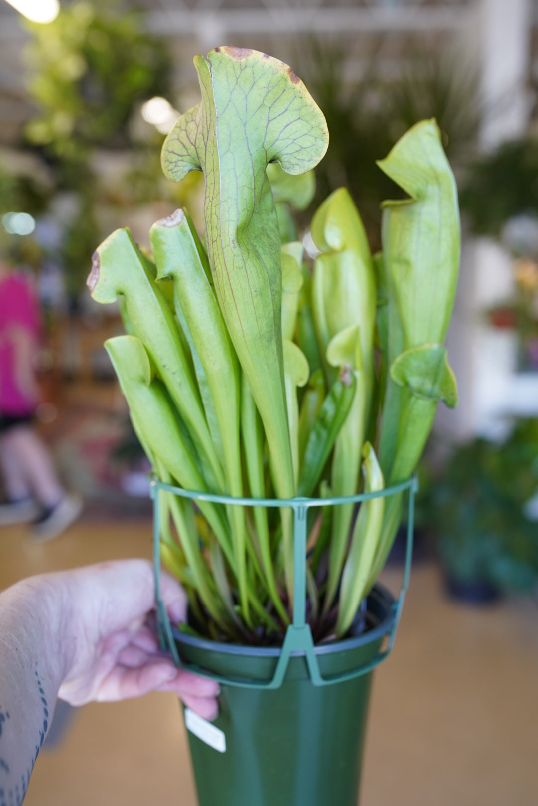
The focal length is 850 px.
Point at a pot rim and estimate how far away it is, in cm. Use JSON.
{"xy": [319, 649], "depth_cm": 59.1}
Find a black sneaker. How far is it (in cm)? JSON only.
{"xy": [57, 518], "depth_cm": 286.5}
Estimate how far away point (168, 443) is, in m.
0.602
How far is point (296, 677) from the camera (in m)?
0.599
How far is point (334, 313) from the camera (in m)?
0.640
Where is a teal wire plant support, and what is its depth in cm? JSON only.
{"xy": [298, 625], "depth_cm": 59.2}
